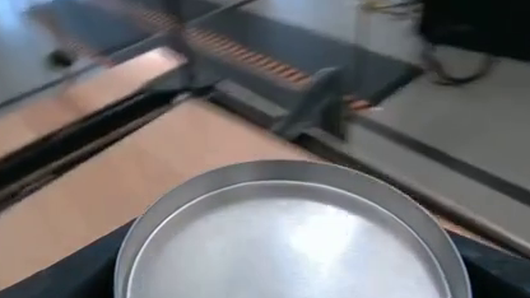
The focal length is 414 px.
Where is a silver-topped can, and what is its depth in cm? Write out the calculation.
Pixel: (293, 274)
Edges: (115, 273), (468, 273)
Size in pixels = 468 − 115 = 353 px
Real size ≈ 6.9 cm
Distance from the camera = focal length × real size / size in pixels = 414 × 6.9 / 353 = 8.1 cm
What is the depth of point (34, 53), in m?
2.600
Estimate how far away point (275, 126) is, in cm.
35.1
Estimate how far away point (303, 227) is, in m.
0.096
